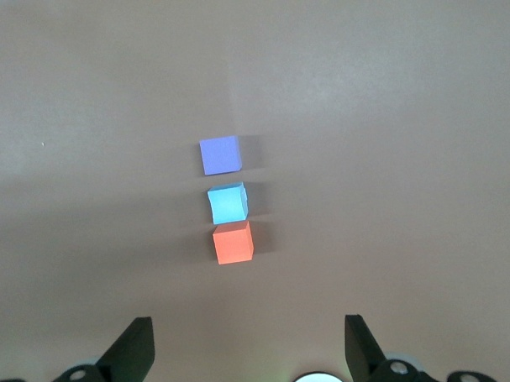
tool tip to the orange block at (233, 247) along axis: 16.7in
TCP to the blue block at (227, 197) along tool axis: 16.8in
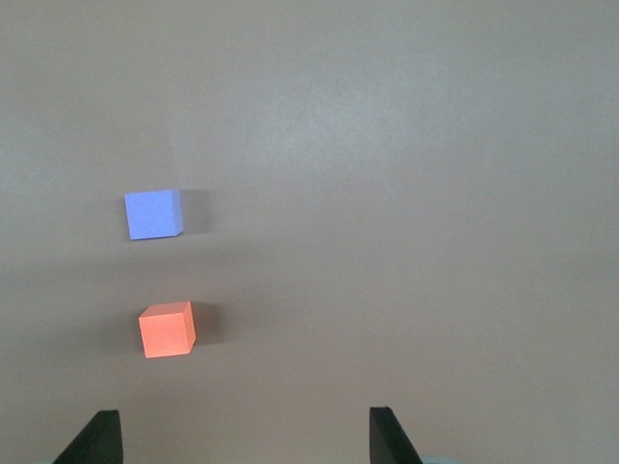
tool tip to the orange block at (168, 331) along axis: 16.0in
TCP to the blue block at (153, 212) along tool axis: 15.6in
